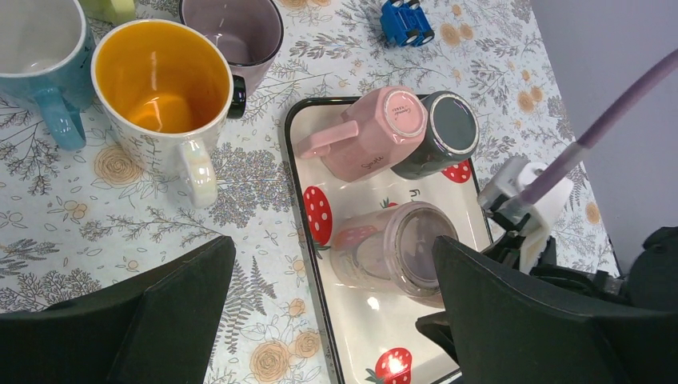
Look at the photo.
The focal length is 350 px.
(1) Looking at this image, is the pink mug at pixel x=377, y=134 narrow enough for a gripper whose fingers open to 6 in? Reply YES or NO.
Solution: YES
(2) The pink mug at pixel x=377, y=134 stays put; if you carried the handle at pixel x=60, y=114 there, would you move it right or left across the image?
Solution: right
